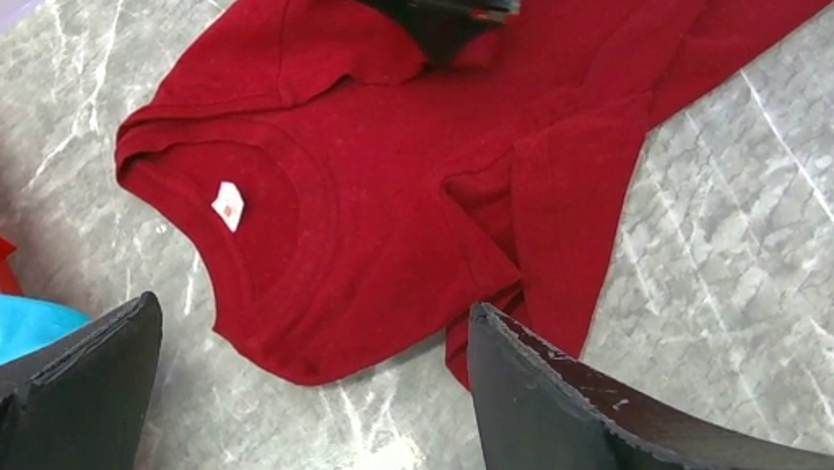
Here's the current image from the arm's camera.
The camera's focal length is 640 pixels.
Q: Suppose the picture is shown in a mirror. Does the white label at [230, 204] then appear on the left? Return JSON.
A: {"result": "no"}
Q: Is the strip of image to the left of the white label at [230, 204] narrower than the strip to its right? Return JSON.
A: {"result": "yes"}
